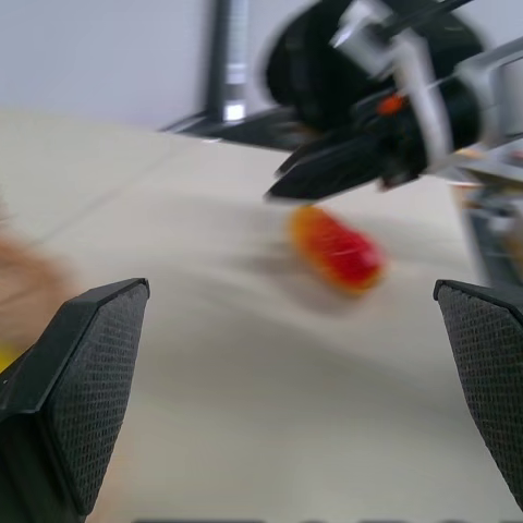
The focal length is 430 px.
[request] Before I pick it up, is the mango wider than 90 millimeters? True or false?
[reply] False
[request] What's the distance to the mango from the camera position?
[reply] 331 millimeters
